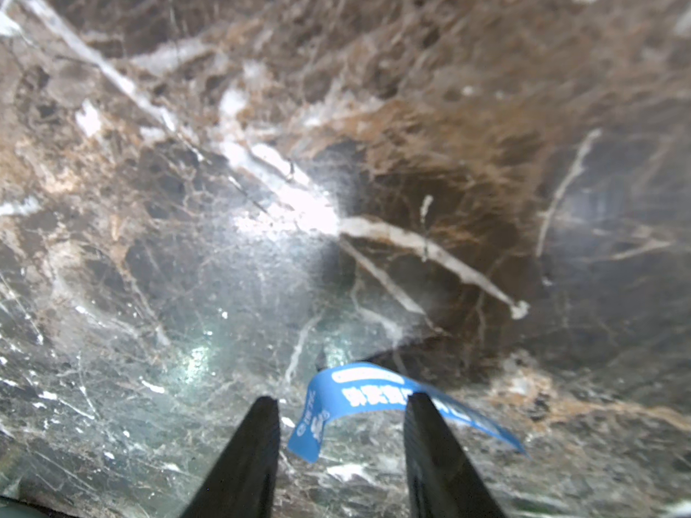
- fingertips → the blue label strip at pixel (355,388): 2 cm
